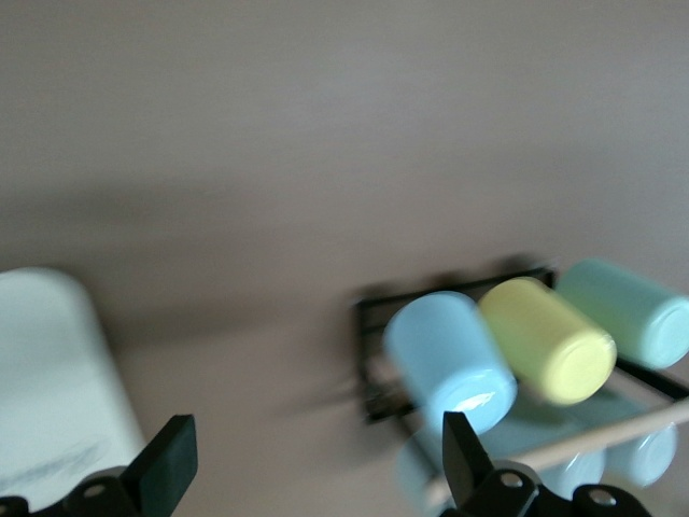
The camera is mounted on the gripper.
Camera view: the blue cup at (438,344) left or right of the gripper?
(A) left (B) right
Answer: B
Camera view: the yellow cup at (556,350) left or right of the gripper?
(A) right (B) left
Answer: A
How far must the jaws travel forward to reach the level of the yellow cup at (556,350)?
(A) 235 mm (B) 121 mm (C) 62 mm
Answer: B
How much distance separates the camera from the blue cup at (438,344)?
(A) 98 mm (B) 168 mm (C) 288 mm
Answer: C
